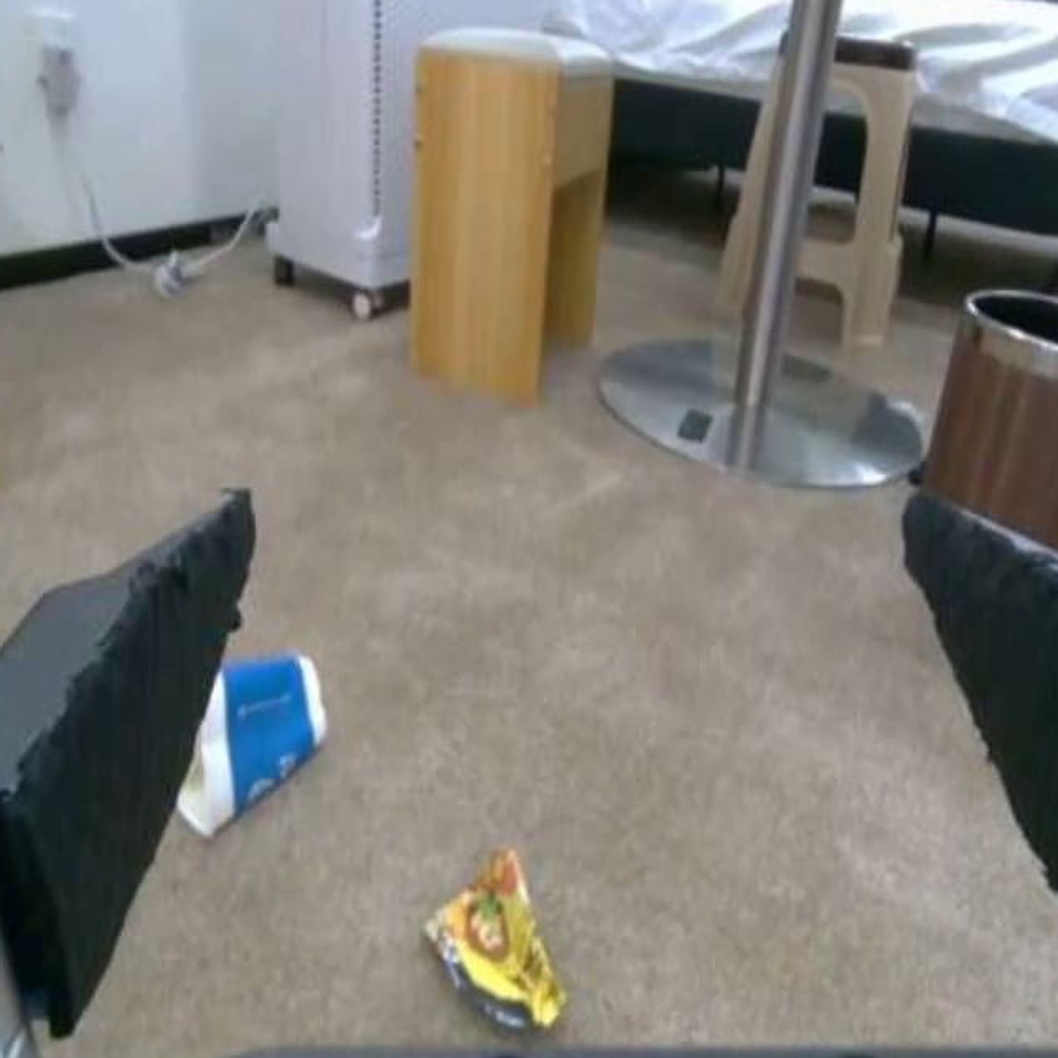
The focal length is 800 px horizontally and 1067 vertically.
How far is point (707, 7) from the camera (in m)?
2.25
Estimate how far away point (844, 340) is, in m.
1.75
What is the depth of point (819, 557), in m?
1.00
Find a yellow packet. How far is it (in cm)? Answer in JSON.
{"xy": [495, 945], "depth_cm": 52.9}
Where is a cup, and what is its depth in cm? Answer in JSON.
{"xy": [254, 737], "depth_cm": 61.6}
